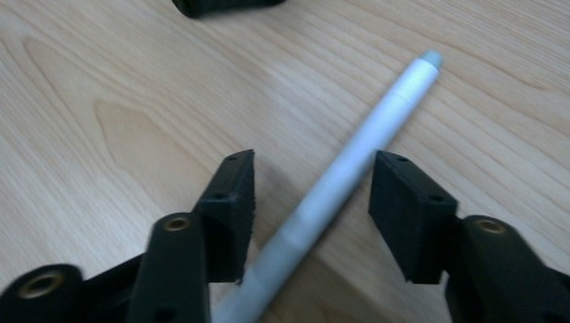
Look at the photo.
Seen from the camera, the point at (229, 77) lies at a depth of 13.2 cm.
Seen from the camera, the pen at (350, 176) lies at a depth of 10.5 cm.
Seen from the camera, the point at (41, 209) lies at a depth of 11.3 cm.
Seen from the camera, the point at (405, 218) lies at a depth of 7.4 cm.
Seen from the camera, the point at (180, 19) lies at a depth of 14.6 cm.
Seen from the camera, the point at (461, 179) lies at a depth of 11.1 cm.
